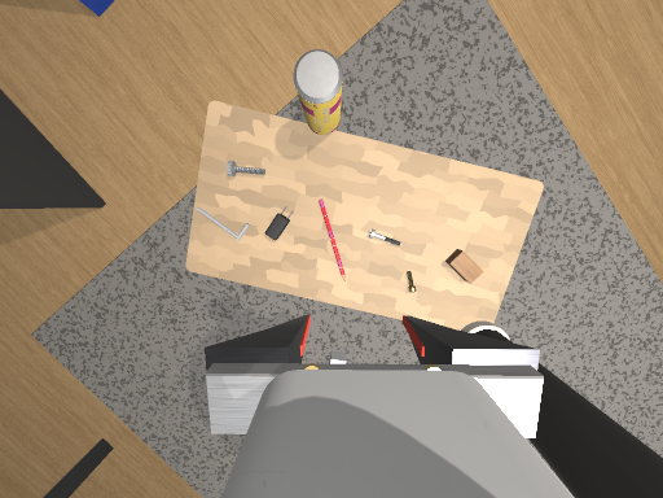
**Up or down in the image to point at the spot at (x=373, y=36)?**
up

**What's the lateral misalignment of the plug relative to the jaws? Roughly is fine.**
left 0.10 m

**The plug relative to the end effector axis, up/down, as seen from the wrist camera? Roughly is fine.**
up 0.03 m

**how do i move the hand so it points straight at the bolt at (x=242, y=169), left/right and up/down
Roughly is fine.**
left 0.16 m / up 0.12 m

**How far off are the gripper fingertips from the bolt at (x=383, y=237)? Roughly is fine.**
0.30 m

